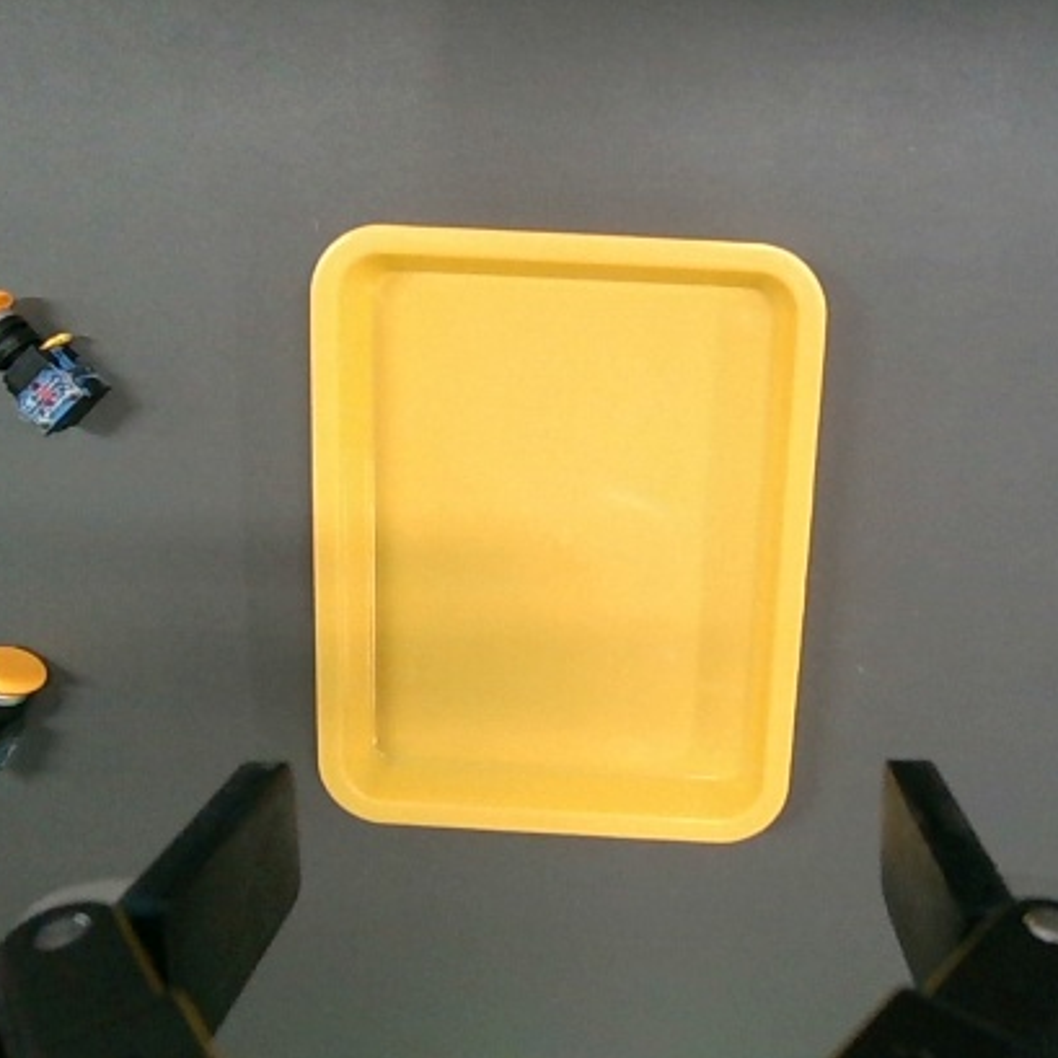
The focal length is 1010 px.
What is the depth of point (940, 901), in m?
0.118
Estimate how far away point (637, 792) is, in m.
0.579
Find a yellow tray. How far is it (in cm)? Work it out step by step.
Pixel: (567, 420)
Edge pixels: (541, 831), (572, 237)
Size in pixels = √((572 - 541)² + (831 - 237)²) = 595 px
Physical size ≈ 33.0 cm
Depth = focal length × physical size / size in pixels = 1010 × 33.0 / 595 = 56.0 cm
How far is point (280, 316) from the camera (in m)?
0.548
